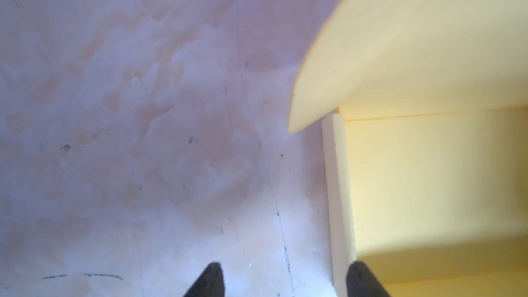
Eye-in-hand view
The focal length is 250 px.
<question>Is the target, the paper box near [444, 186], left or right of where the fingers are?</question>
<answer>Pretty sure it's right.</answer>
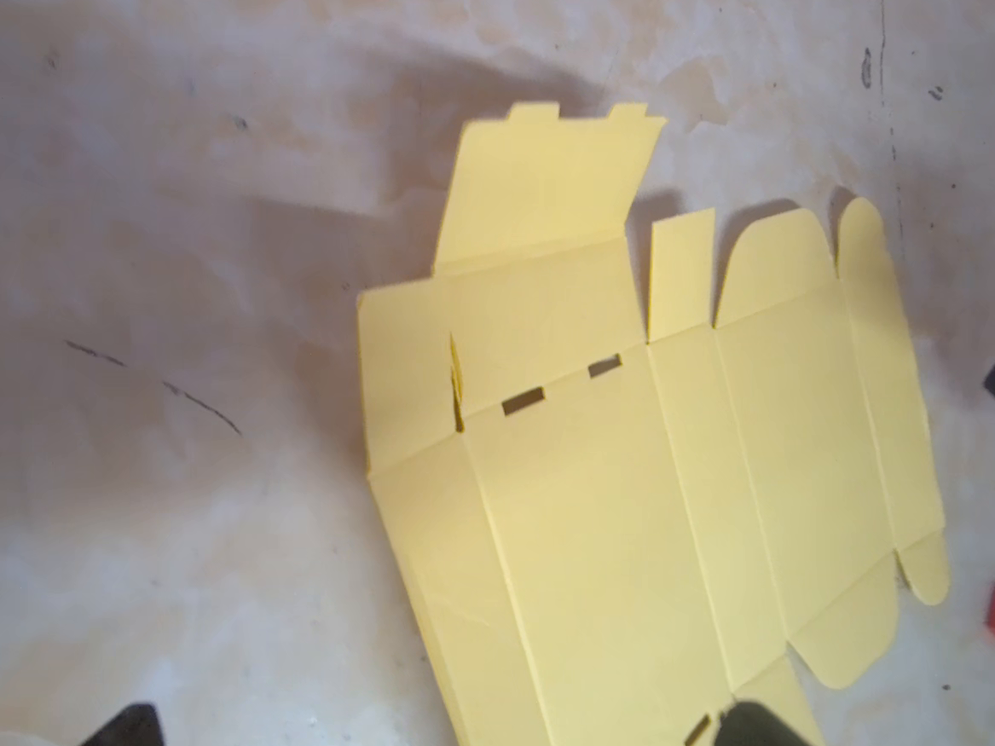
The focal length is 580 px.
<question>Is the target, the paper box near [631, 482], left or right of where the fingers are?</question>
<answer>Pretty sure it's right.</answer>
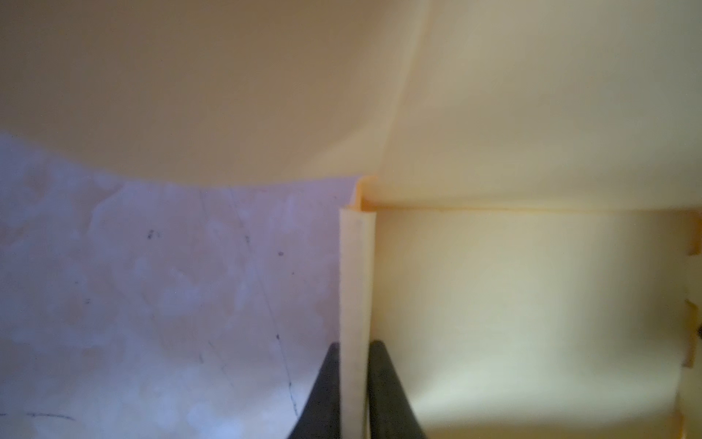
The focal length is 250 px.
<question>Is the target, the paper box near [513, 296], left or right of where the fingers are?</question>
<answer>Pretty sure it's right.</answer>
